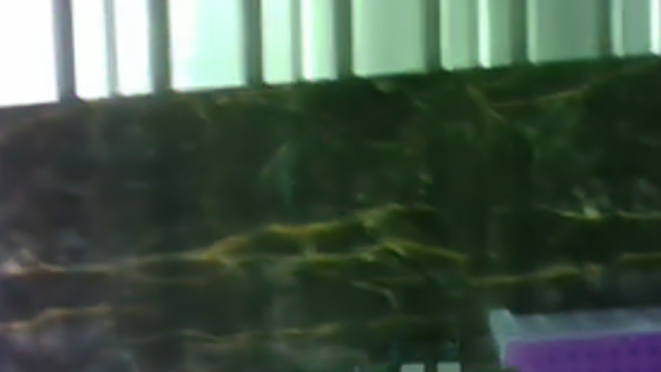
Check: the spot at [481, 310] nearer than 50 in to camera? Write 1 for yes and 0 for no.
1
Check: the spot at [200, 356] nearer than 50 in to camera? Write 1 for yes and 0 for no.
1
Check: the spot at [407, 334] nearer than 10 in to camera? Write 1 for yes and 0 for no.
0
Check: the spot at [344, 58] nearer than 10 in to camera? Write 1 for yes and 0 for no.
0
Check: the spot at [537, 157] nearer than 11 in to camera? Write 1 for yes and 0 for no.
0
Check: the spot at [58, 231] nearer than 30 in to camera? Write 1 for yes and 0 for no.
1
